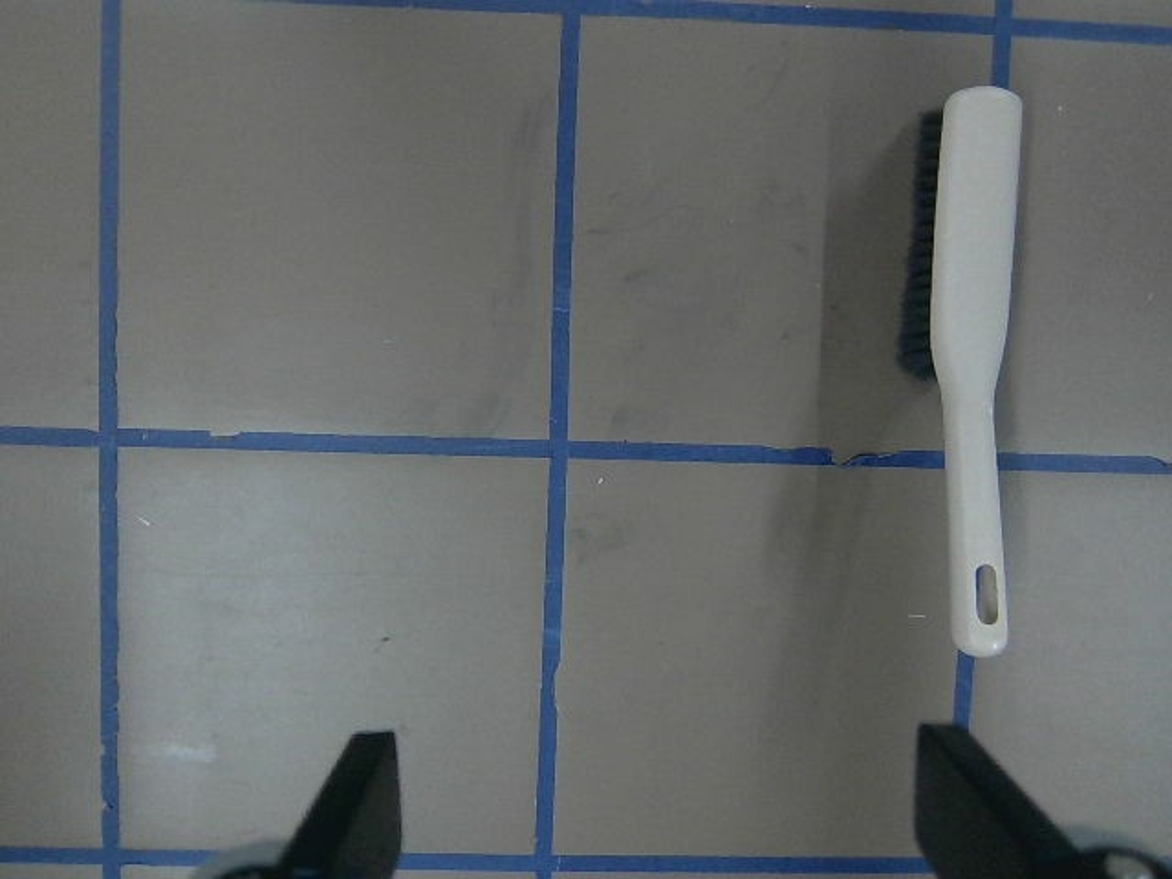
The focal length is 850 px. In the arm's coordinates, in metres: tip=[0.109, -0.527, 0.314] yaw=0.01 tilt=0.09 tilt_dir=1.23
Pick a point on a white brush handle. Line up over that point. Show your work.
White brush handle: pixel (982, 118)
Spot straight below the gripper: (597, 537)
Gap right in the picture ≈ 0.191 m
Gap up in the picture ≈ 0.211 m
Picture right, in the arm's axes = (cos(yaw), sin(yaw)) = (cos(0.01), sin(0.01)) = (1.000, 0.010)
Picture up, in the arm's axes = (-sin(yaw), cos(yaw)) = (-0.010, 1.000)
Move = gap right × picture right + gap up × picture up = 0.191 × (1.000, 0.010) + 0.211 × (-0.010, 1.000) = (0.189, 0.213) m
Goal = tip + move = (0.109, -0.527) + (0.189, 0.213) = (0.298, -0.314) m
Length of the move = √(0.189² + 0.213²) = 0.285 m
Lined up already (within 0.02 m)? 0.285 ≥ 0.02, so no
